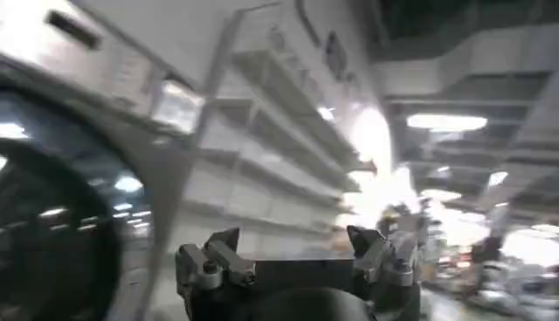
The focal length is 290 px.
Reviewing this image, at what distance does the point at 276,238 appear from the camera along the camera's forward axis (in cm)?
250.3

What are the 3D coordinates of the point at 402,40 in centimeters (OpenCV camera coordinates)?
(162.0, -170.7, 390.5)

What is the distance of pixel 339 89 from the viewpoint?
3.31 metres

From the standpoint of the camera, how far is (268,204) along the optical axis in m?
2.31

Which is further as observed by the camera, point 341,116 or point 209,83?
point 341,116

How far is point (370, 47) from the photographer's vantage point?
4.06 m

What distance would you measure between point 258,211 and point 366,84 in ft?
9.10

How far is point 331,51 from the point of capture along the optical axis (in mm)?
3006

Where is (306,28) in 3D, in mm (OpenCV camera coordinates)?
(203, -1211, 2532)

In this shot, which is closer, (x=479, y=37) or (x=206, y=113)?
(x=206, y=113)

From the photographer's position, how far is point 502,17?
10.346 ft

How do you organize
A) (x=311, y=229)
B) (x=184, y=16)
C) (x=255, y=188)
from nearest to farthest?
(x=184, y=16) < (x=255, y=188) < (x=311, y=229)

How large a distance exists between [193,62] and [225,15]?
0.40 meters

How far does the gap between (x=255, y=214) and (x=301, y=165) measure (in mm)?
755

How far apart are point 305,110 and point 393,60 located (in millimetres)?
2338

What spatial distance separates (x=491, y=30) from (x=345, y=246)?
10.204 feet

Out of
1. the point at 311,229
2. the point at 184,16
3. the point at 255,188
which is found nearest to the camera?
the point at 184,16

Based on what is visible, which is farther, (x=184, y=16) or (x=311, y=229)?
(x=311, y=229)

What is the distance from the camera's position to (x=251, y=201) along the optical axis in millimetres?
2128

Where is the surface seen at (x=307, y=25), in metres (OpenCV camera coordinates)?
(0.221, -1.245, 2.554)

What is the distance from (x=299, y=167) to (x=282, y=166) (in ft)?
0.95

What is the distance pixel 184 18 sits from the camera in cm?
148.2

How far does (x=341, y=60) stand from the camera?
3.25m
